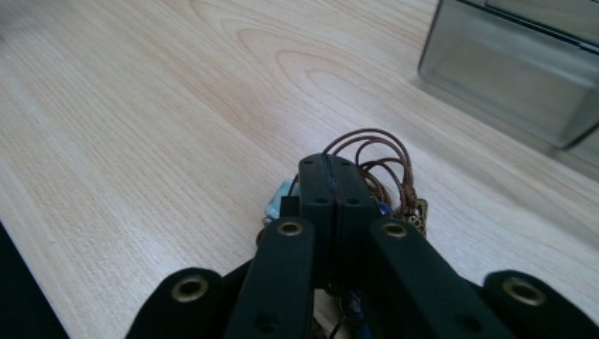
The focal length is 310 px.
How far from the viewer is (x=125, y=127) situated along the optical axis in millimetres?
141

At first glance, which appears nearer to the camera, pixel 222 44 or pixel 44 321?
pixel 44 321

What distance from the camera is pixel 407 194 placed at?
0.11 metres

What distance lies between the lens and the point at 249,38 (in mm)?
165

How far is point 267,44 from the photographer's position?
162mm

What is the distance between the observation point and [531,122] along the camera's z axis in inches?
4.47

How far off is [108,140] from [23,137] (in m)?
0.04

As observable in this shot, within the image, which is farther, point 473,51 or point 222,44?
point 222,44

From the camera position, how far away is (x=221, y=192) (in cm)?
12.1

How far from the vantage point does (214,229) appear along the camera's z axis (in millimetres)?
113

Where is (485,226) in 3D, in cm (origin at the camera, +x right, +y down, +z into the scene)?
(6.5, 2.0, 10.6)

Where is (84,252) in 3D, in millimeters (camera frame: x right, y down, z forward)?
(-79, 31, 112)

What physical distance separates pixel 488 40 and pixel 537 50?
1.4 centimetres

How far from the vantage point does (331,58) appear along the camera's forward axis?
15.3 cm

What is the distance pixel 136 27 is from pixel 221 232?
0.14 meters

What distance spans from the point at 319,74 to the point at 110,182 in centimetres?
10.4

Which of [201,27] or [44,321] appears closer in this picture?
[44,321]

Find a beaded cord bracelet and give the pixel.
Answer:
(375, 165)
